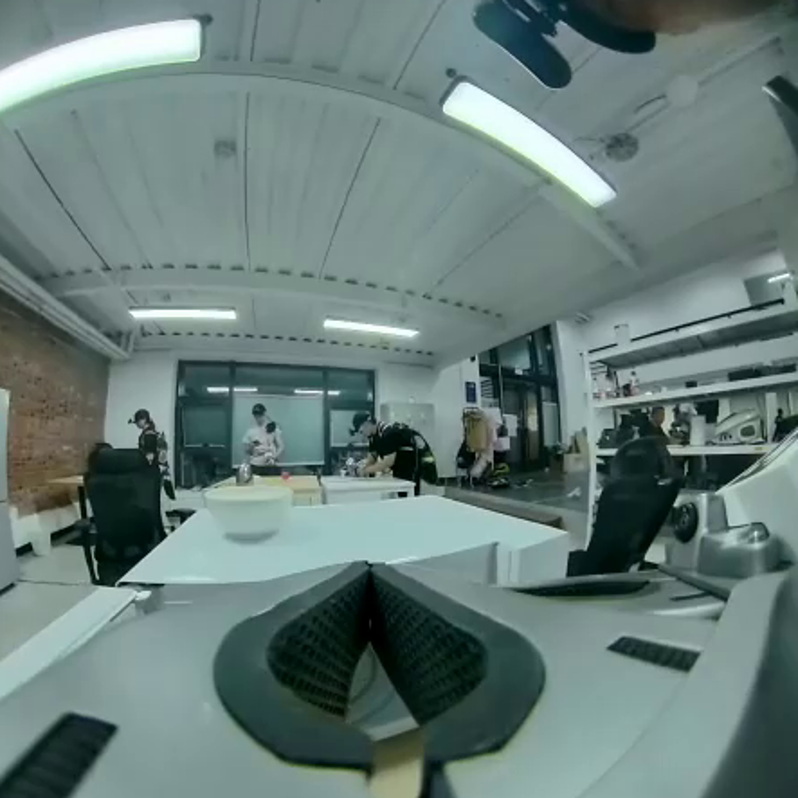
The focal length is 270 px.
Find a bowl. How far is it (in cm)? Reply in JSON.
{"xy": [249, 503], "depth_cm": 27.0}
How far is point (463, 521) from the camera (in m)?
0.351
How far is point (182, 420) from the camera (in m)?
3.930
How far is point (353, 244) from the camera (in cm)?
215.8
